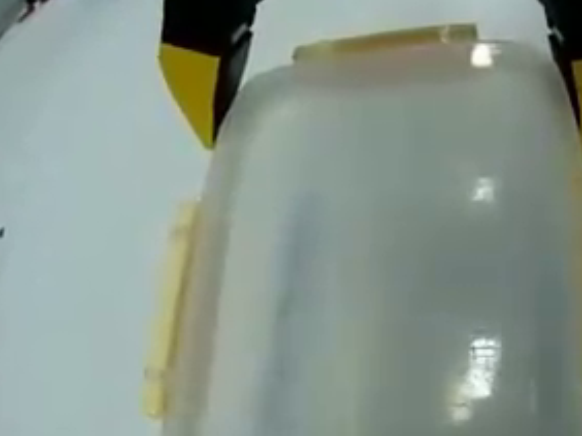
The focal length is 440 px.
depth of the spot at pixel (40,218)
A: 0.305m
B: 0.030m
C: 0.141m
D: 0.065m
A
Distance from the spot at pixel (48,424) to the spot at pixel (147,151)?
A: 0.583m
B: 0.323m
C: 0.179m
C
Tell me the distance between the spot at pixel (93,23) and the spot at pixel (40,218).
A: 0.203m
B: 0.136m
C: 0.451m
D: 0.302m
D
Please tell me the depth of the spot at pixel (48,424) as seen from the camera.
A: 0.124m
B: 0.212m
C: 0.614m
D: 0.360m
B
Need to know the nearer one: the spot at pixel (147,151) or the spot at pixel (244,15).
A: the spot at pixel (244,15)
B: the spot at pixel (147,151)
A
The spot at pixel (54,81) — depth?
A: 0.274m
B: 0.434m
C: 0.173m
B
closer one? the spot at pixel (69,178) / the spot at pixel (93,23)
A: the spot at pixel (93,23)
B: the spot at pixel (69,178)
B
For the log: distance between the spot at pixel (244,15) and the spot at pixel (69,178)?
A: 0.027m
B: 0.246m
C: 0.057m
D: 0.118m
B
